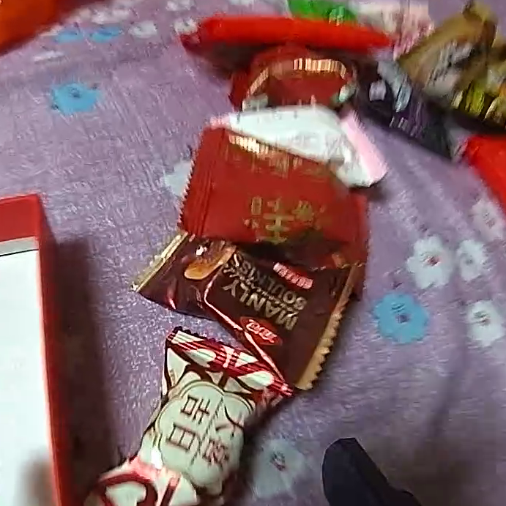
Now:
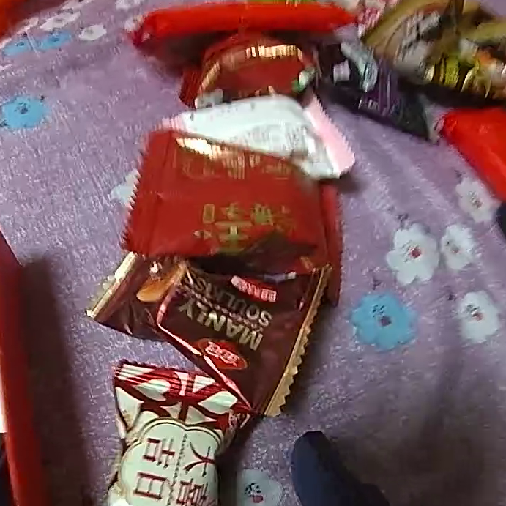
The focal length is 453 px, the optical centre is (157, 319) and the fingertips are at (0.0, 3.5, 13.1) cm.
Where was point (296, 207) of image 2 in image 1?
[332, 208]
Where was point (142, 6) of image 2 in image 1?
[192, 10]
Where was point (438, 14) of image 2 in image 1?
[470, 45]
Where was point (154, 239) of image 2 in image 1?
[207, 223]
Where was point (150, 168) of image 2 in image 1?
[203, 159]
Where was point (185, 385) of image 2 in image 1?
[229, 359]
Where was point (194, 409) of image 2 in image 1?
[234, 380]
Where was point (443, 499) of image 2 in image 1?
[444, 484]
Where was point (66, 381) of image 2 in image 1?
[108, 349]
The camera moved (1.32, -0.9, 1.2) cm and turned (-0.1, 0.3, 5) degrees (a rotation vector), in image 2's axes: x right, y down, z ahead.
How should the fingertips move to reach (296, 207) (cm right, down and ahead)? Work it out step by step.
Match in image 1: (332, 208)
Lens distortion: too large to triangulate
Estimated depth ~ 13.4 cm
Right of the camera ~ 4.4 cm
Down from the camera ~ -3.5 cm
From the fingertips = (right, down, depth) - fingertips = (4.4, -3.5, 13.4) - (0.0, 3.5, 13.1) = (4.4, -7.0, 0.3) cm
Between the fingers? no
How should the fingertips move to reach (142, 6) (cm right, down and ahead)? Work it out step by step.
Match in image 1: (192, 10)
Lens distortion: too large to triangulate
Estimated depth ~ 23.5 cm
Right of the camera ~ -0.9 cm
Down from the camera ~ -19.6 cm
From the fingertips = (right, down, depth) - fingertips = (-0.9, -19.6, 23.5) - (0.0, 3.5, 13.1) = (-0.9, -23.1, 10.4) cm
Between the fingers? no
